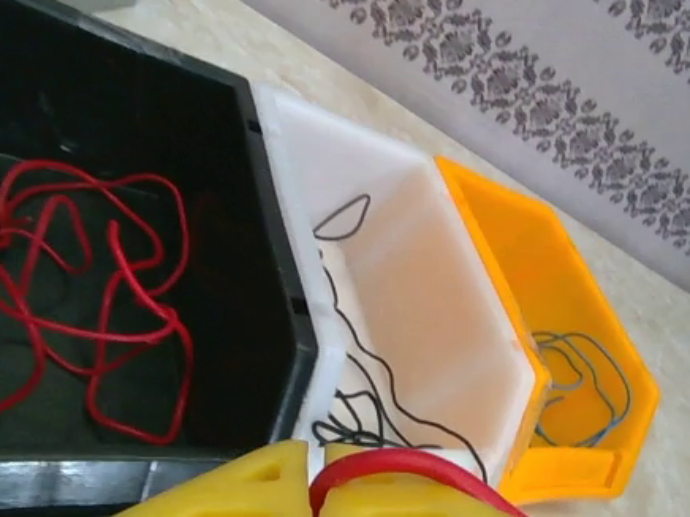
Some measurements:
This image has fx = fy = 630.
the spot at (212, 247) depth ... 25.8 centimeters
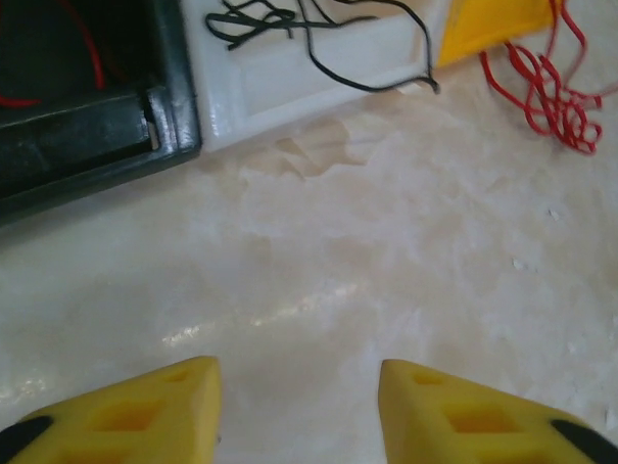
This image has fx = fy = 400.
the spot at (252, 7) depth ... 18.9 centimeters
